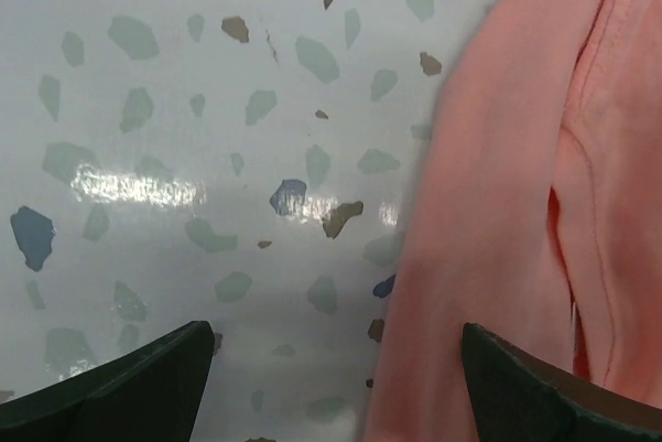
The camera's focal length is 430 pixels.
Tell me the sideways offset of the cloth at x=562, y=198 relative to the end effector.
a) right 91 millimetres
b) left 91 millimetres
a)
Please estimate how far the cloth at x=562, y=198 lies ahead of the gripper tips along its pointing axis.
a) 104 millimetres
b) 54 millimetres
b)
